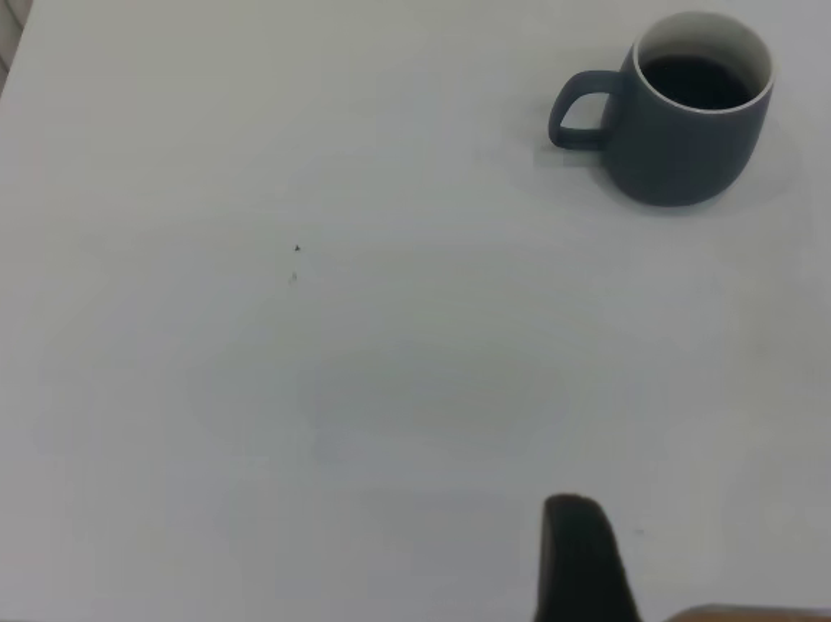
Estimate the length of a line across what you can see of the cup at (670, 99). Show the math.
Physical span: about 9.4 cm
Edges: (622, 66), (750, 154)
Span in the image = sqrt((750 - 622)^2 + (154 - 66)^2) = 155 px
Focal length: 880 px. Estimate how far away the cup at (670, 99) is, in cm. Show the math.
Distance = focal length * physical span / span in the image = 880 * 9.4 / 155 = 53.4 cm
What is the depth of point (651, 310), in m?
0.532
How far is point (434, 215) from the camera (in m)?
0.568
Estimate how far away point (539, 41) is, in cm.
63.6
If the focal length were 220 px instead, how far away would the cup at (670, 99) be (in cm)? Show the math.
Distance = focal length * physical span / span in the image = 220 * 9.4 / 155 = 13.3 cm
